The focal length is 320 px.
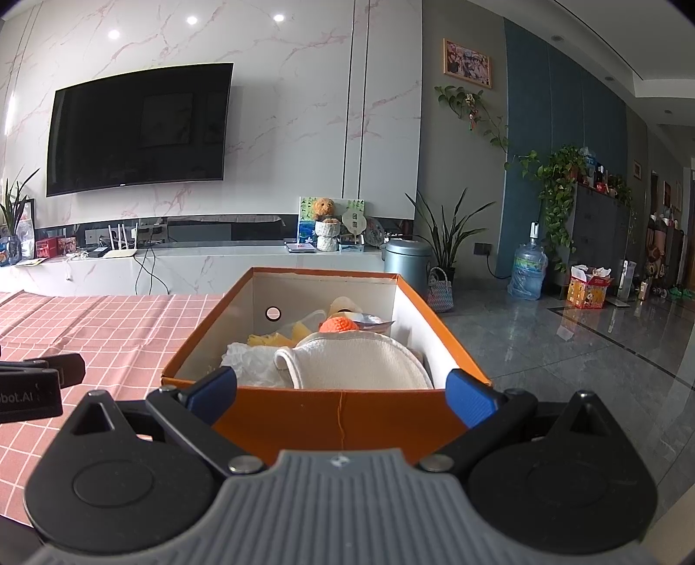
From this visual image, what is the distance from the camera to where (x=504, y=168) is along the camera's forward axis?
2067 mm

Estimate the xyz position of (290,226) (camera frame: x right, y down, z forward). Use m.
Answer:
(-0.302, -0.382, 1.852)

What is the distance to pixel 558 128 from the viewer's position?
6.699 feet

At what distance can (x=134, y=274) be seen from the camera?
1.447m

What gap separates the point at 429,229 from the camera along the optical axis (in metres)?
2.060

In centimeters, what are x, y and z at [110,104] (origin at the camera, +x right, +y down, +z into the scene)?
(-131.6, -106.0, 125.2)

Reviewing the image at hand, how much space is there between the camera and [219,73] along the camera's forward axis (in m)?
1.379

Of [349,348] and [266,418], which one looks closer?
[266,418]

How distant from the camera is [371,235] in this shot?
6.213ft

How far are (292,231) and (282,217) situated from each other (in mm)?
101

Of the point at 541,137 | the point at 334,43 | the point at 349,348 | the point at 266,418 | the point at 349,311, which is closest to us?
the point at 266,418

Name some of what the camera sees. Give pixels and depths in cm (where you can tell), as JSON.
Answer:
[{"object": "water bottle", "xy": [527, 272]}, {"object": "glossy floor", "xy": [564, 348], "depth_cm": 140.8}, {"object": "metal bin", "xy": [408, 261], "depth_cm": 157.6}, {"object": "white folded cloth", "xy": [360, 361], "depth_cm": 28.8}, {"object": "orange knitted ball", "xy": [338, 324], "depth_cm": 32.4}, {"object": "orange cardboard box", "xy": [347, 417], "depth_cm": 18.0}]

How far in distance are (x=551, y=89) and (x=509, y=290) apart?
1800 millimetres

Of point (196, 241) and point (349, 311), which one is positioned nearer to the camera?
point (349, 311)

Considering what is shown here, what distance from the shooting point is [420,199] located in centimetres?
198.8

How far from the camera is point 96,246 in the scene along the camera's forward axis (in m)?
1.545

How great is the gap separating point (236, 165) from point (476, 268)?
1771mm

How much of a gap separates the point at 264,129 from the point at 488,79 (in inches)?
64.84
